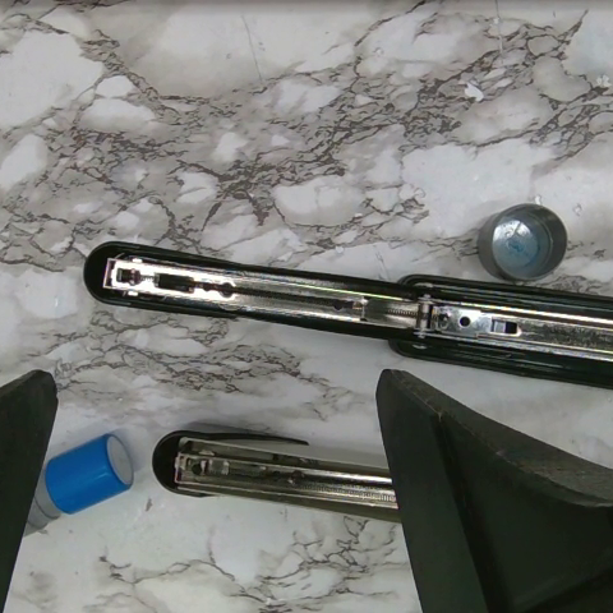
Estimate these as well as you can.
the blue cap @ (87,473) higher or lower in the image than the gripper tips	lower
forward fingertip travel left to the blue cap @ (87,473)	20 millimeters
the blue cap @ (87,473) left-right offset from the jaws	61 millimeters to the left
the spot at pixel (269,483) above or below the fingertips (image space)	below
